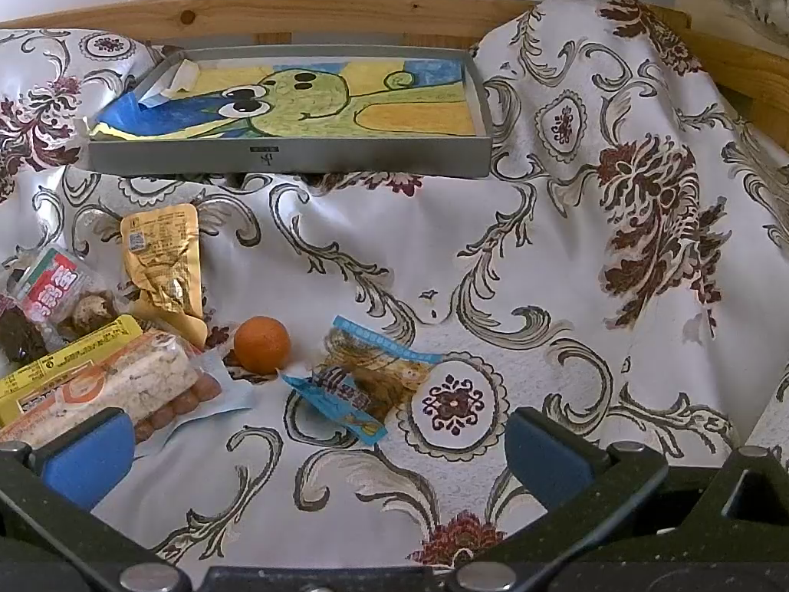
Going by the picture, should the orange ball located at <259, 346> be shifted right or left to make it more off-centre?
Left.
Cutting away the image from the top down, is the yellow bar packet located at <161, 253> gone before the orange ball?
Yes.
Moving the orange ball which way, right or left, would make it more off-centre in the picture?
Left.
